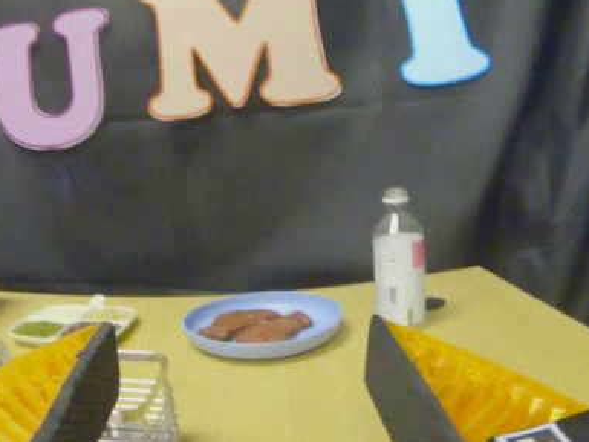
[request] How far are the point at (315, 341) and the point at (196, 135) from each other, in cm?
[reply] roughly 52.9 centimetres
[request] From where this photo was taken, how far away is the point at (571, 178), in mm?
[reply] About 797 millimetres.
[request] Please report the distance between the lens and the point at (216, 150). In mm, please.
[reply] 900 millimetres.
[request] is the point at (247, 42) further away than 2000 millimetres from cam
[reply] nope
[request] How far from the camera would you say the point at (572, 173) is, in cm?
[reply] Approximately 79.5 centimetres.
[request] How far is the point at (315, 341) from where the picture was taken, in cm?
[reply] That's 54.0 centimetres.
